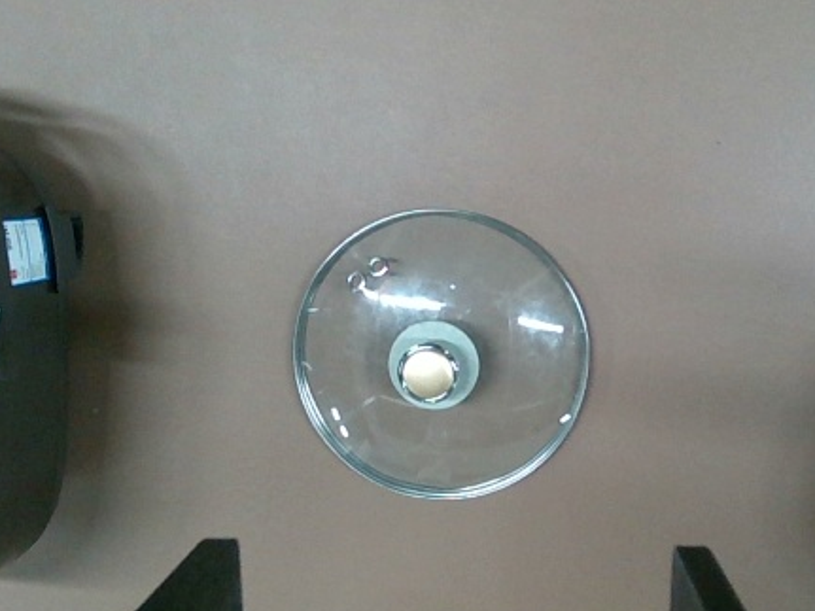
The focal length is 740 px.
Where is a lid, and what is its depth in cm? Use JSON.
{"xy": [445, 337], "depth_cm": 55.7}
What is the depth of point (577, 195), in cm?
57.5
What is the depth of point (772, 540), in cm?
61.2
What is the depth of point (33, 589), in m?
0.65
